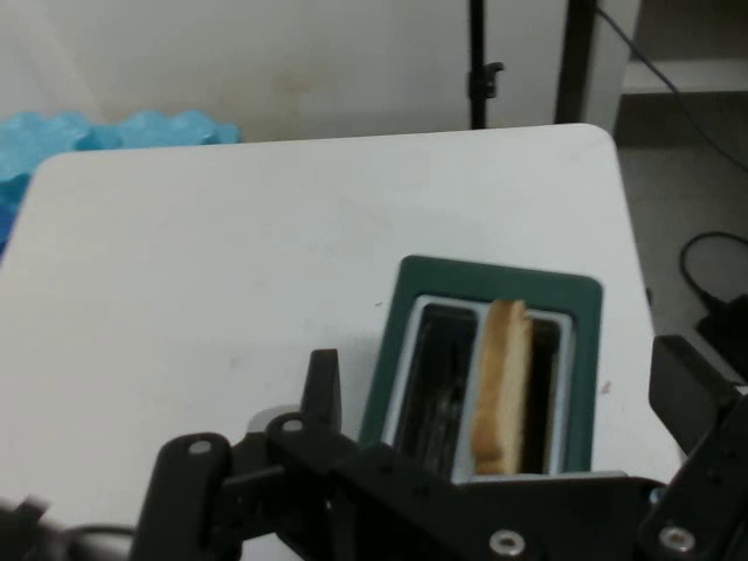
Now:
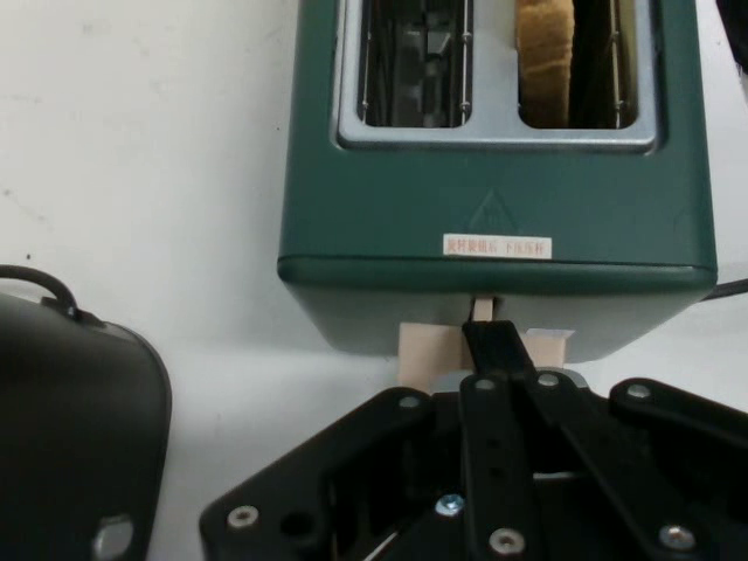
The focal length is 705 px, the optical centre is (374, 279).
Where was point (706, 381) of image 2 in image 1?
out of view
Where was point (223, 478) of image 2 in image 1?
out of view
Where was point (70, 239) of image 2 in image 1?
hidden
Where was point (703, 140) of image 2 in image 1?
out of view
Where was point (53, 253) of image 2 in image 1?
hidden
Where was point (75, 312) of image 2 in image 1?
out of view
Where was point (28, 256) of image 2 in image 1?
hidden
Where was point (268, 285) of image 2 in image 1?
out of view
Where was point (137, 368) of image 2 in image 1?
out of view
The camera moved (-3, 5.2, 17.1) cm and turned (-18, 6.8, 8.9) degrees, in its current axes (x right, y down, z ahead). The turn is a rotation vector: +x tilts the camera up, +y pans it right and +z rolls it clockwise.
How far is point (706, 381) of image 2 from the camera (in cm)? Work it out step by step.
Match in image 1: out of view, so can't triangulate
Depth by eye ≈ 34.2 cm
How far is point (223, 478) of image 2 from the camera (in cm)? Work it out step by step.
Match in image 1: out of view, so can't triangulate
Depth by eye ≈ 34.5 cm
